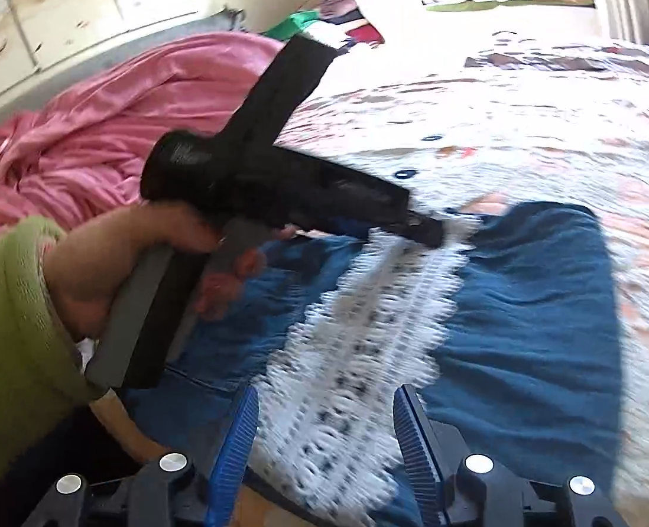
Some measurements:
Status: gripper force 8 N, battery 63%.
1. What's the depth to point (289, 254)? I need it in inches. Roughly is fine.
10 inches
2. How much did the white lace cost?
I can't tell the lace's price from the photo.
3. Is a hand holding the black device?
Yes, a hand is gripping it.
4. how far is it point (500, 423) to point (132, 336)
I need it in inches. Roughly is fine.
7 inches
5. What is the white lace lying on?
Blue fabric
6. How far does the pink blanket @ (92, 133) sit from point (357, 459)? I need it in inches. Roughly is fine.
34 inches
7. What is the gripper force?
The gripper force is 8 N.
